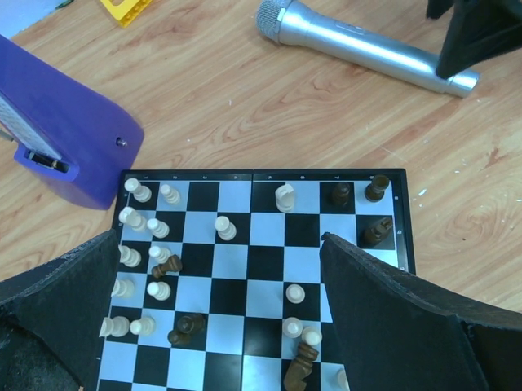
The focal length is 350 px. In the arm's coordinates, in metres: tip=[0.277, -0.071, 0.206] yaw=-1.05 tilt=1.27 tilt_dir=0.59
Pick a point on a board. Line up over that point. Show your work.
Board: pixel (234, 278)
Going straight down, the gripper lands at: (264, 290)
Error right in the image: about -0.026 m
Error up in the image: about 0.010 m
Image right, in the arm's axes = (cos(yaw), sin(yaw)) = (cos(-1.05), sin(-1.05)) = (0.498, -0.867)
Image up, in the arm's axes = (-sin(yaw), cos(yaw)) = (0.867, 0.498)
Move = error right * image right + error up * image up = -0.026 * (0.498, -0.867) + 0.010 * (0.867, 0.498) = (-0.004, 0.028) m
Target = tip + move = (0.277, -0.071) + (-0.004, 0.028) = (0.273, -0.043) m
Length of the move = sqrt((-0.004)^2 + 0.028^2) = 0.028 m
Lined up before the move (within 0.02 m)? 0.028 >= 0.02, so no
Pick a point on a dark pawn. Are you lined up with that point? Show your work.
Dark pawn: pixel (375, 189)
Going straight down, the gripper lands at: (264, 290)
Error right in the image: about 0.101 m
Error up in the image: about 0.082 m
Image right, in the arm's axes = (cos(yaw), sin(yaw)) = (cos(-1.05), sin(-1.05)) = (0.498, -0.867)
Image up, in the arm's axes = (-sin(yaw), cos(yaw)) = (0.867, 0.498)
Move = error right * image right + error up * image up = 0.101 * (0.498, -0.867) + 0.082 * (0.867, 0.498) = (0.121, -0.047) m
Target = tip + move = (0.277, -0.071) + (0.121, -0.047) = (0.398, -0.118) m
Length of the move = sqrt(0.121^2 + (-0.047)^2) = 0.130 m
Lined up (within 0.02 m)? 0.130 >= 0.02, so no
